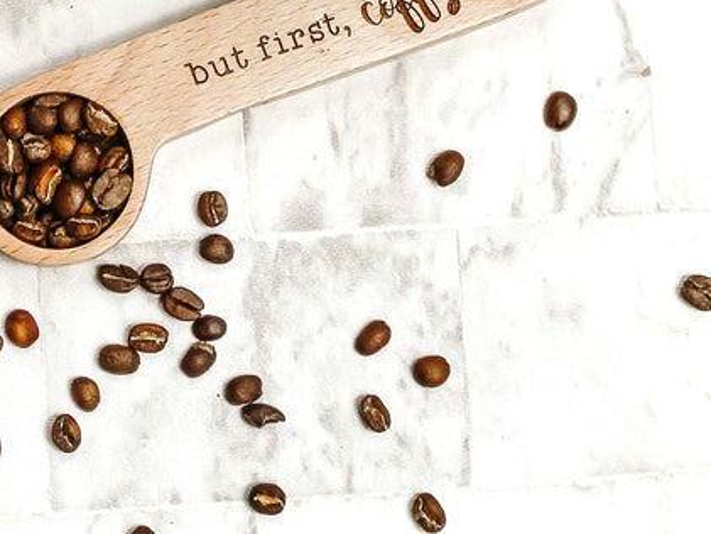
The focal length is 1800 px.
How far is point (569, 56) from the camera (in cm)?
48.7
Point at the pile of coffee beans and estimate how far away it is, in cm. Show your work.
Location: (56, 171)
Edge pixels: (19, 239), (92, 102)
Apparent size = √((92 − 19)² + (239 − 102)²) = 155 px
Physical size ≈ 4.0 cm
Distance from the camera = focal length × physical size / apparent size = 1800 × 4.0 / 155 = 46.5 cm
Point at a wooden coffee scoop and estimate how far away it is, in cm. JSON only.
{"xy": [291, 43], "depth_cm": 46.6}
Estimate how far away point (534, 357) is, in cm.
48.5
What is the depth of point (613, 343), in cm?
48.7
